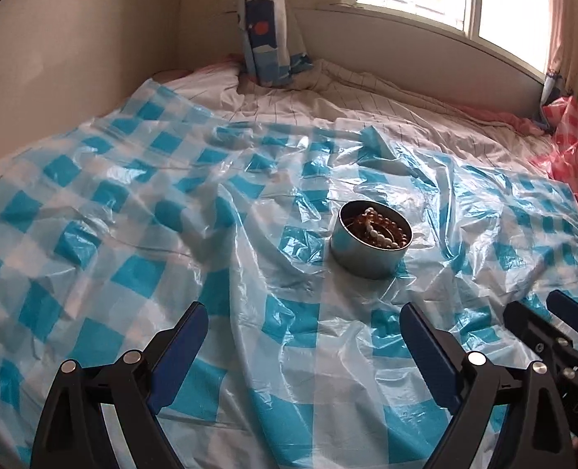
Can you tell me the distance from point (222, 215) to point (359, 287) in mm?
189

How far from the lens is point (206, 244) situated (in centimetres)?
30.0

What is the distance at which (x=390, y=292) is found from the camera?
270 millimetres

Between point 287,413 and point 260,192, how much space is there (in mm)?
326

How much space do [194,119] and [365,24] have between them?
0.845 metres

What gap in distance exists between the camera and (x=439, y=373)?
69mm

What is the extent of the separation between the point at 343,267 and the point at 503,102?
1331 mm

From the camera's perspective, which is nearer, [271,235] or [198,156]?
[271,235]

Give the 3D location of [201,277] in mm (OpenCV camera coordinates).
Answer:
(-99, 48, 276)

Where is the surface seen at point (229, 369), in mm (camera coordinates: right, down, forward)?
(-50, 111, 185)

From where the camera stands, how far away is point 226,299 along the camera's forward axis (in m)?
0.250

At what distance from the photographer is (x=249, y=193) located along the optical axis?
0.394m

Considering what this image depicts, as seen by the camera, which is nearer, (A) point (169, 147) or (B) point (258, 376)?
(B) point (258, 376)

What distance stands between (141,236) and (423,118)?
914 mm

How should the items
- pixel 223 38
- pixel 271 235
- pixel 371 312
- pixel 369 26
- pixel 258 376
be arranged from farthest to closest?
1. pixel 223 38
2. pixel 369 26
3. pixel 271 235
4. pixel 371 312
5. pixel 258 376

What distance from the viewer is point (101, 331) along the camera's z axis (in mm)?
192

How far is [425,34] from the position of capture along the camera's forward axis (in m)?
0.737

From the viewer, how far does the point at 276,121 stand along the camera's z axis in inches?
25.15

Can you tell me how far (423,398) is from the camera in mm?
164

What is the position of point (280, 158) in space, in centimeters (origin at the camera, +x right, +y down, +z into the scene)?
(-1.8, -15.7, 51.4)

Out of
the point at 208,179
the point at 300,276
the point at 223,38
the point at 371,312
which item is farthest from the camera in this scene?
the point at 223,38

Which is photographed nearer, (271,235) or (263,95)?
(271,235)

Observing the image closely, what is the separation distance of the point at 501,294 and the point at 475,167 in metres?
0.489
